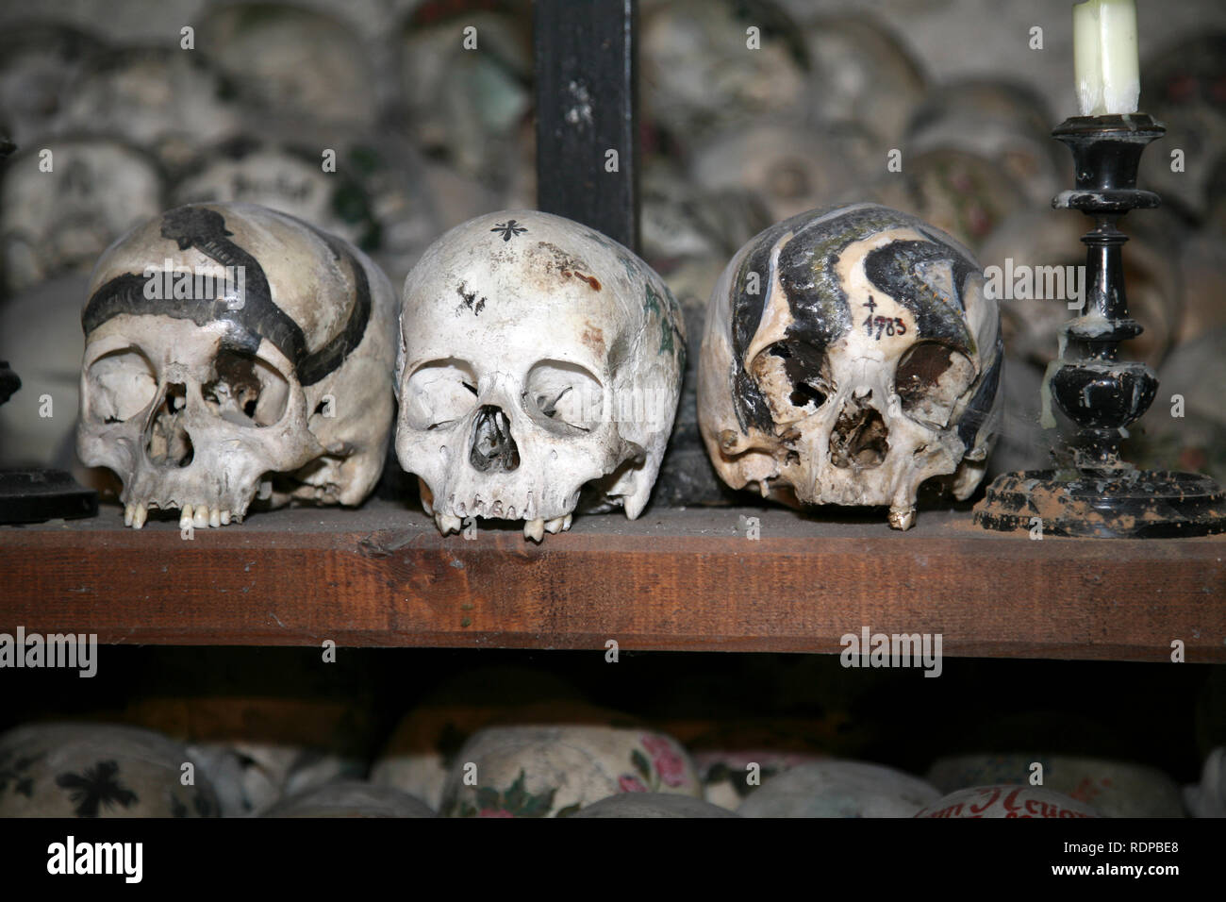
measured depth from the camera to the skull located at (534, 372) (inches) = 34.9
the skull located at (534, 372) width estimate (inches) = 5.4
